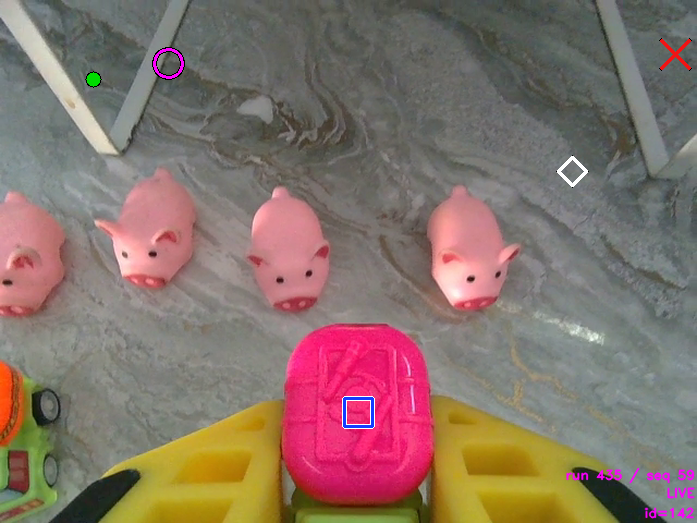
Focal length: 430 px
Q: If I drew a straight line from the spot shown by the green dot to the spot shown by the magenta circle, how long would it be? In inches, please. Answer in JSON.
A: {"value_in": 1.7}
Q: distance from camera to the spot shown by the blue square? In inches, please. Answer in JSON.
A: {"value_in": 2.7}
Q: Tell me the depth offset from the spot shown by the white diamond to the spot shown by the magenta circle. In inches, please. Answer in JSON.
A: {"value_in": 1.4}
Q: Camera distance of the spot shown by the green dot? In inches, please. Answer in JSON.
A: {"value_in": 9.6}
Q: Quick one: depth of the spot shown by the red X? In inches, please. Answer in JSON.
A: {"value_in": 10.3}
